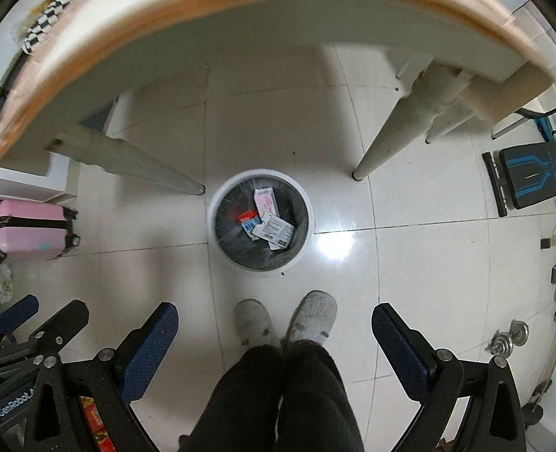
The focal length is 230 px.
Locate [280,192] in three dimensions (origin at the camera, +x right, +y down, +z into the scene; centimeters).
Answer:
(0.5, -8.7, 59.6)

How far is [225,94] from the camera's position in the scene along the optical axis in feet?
2.691

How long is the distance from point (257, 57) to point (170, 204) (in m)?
0.728

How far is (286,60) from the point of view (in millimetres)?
810

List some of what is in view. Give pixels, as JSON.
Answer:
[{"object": "black-and-blue bench", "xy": [536, 174]}]

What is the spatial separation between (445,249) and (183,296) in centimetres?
100.3

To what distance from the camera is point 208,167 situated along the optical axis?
0.804 m

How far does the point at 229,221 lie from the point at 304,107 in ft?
1.695

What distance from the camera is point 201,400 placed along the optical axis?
29.51 inches

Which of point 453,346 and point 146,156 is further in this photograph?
point 453,346

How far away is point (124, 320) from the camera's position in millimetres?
795

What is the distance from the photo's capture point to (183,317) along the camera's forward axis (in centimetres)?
77.5

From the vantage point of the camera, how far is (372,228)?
74.4 cm

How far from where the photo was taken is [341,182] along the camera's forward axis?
761mm

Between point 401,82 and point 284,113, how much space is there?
21.76 inches

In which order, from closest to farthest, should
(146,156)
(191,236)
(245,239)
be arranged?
(146,156) → (245,239) → (191,236)

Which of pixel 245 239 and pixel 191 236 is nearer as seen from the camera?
pixel 245 239

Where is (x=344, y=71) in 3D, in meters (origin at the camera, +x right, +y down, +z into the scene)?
(0.276, -0.645, 0.785)
